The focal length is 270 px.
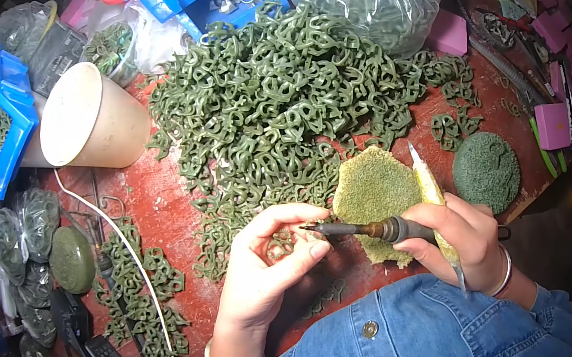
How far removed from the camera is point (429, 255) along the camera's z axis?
0.655 ft

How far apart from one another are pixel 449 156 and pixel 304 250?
0.728 feet

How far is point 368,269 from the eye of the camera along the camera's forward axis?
28.4 centimetres

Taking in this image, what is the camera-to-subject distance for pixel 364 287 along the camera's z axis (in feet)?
0.922

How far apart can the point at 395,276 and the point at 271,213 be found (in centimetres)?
17.3

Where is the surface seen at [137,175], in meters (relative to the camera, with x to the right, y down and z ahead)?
(-0.202, -0.006, 0.321)

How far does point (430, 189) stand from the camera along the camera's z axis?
0.203 m

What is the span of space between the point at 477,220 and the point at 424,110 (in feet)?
0.546

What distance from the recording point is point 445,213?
181 mm

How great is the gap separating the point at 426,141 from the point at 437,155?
23 mm

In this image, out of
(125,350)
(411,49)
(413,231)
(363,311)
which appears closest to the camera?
(413,231)

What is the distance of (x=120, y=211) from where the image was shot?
1.042 feet

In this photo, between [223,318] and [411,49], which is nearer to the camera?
[223,318]

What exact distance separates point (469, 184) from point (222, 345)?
327mm

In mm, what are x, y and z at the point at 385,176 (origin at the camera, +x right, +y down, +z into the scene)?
(99, -3, 251)

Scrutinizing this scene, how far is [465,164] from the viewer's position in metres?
0.262

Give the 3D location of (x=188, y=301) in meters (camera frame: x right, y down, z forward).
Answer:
(-0.129, 0.155, 0.299)

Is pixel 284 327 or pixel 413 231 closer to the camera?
pixel 413 231

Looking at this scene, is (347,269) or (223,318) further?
(347,269)

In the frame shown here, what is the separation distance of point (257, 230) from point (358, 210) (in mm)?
100

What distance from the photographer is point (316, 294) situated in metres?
0.286

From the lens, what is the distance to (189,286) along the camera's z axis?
0.301m

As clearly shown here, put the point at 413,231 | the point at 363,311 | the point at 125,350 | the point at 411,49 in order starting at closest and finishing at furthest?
the point at 413,231, the point at 363,311, the point at 411,49, the point at 125,350
